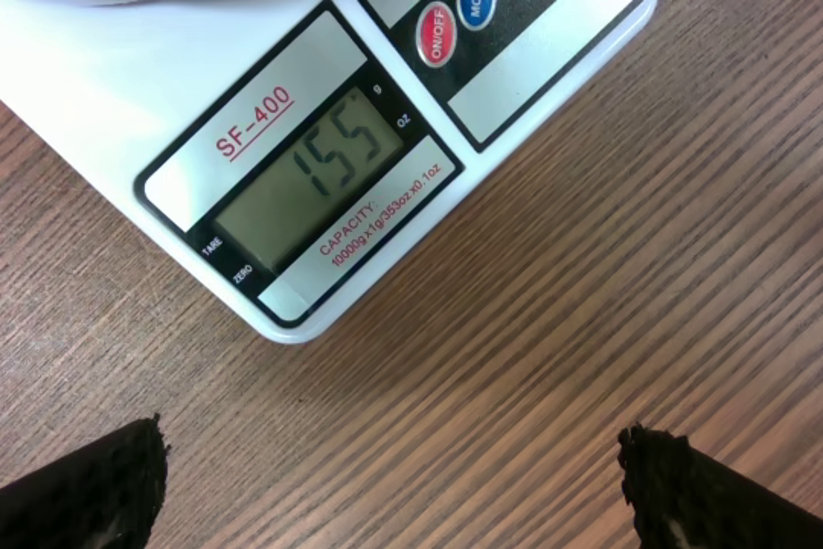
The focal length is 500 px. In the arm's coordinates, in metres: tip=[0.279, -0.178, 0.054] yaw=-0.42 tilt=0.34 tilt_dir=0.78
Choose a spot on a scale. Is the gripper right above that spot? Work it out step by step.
Scale: at (285, 127)
Spot straight below the gripper: (379, 350)
Offset right in the image ≈ -0.025 m
Offset up in the image ≈ 0.066 m
Image right, in the arm's axes = (cos(yaw), sin(yaw)) = (cos(-0.42), sin(-0.42)) = (0.913, -0.408)
Image up, in the arm's axes = (-sin(yaw), cos(yaw)) = (0.408, 0.913)
Move = offset right × image right + offset up × image up = -0.025 × (0.913, -0.408) + 0.066 × (0.408, 0.913) = (0.004, 0.070) m
Goal = tip + move = (0.279, -0.178) + (0.004, 0.070) = (0.283, -0.108) m
Distance to move = √(0.004² + 0.070²) = 0.070 m
Lined up (within 0.02 m)? 0.070 ≥ 0.02, so no
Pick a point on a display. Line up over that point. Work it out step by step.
Display: at (311, 180)
Spot straight below the gripper: (379, 350)
Offset right in the image ≈ -0.019 m
Offset up in the image ≈ 0.053 m
Image right, in the arm's axes = (cos(yaw), sin(yaw)) = (cos(-0.42), sin(-0.42)) = (0.913, -0.408)
Image up, in the arm's axes = (-sin(yaw), cos(yaw)) = (0.408, 0.913)
Move = offset right × image right + offset up × image up = -0.019 × (0.913, -0.408) + 0.053 × (0.408, 0.913) = (0.004, 0.056) m
Goal = tip + move = (0.279, -0.178) + (0.004, 0.056) = (0.283, -0.122) m
Distance to move = √(0.004² + 0.056²) = 0.056 m
Lined up before moving (within 0.02 m)? 0.056 ≥ 0.02, so no
